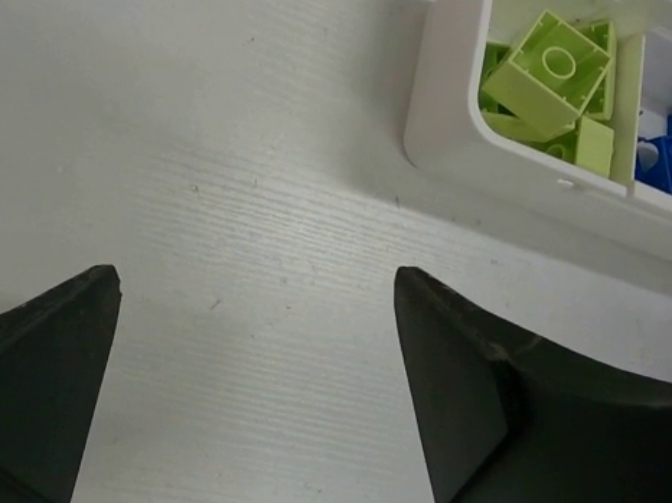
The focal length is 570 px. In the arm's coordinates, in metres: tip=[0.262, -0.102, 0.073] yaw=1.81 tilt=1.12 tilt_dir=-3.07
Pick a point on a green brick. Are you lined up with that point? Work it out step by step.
Green brick: pixel (557, 65)
Going straight down, the gripper lands at: (209, 294)
Error right in the picture ≈ 0.113 m
Error up in the picture ≈ 0.080 m
Picture right, in the arm's axes = (cos(yaw), sin(yaw)) = (cos(1.81), sin(1.81)) = (-0.237, 0.972)
Picture up, in the arm's axes = (-sin(yaw), cos(yaw)) = (-0.972, -0.237)
Move = error right × picture right + error up × picture up = 0.113 × (-0.237, 0.972) + 0.080 × (-0.972, -0.237) = (-0.105, 0.091) m
Target = tip + move = (0.262, -0.102) + (-0.105, 0.091) = (0.157, -0.011) m
Distance to move = √((-0.105)² + 0.091²) = 0.139 m
Lined up (within 0.02 m)? 0.139 ≥ 0.02, so no
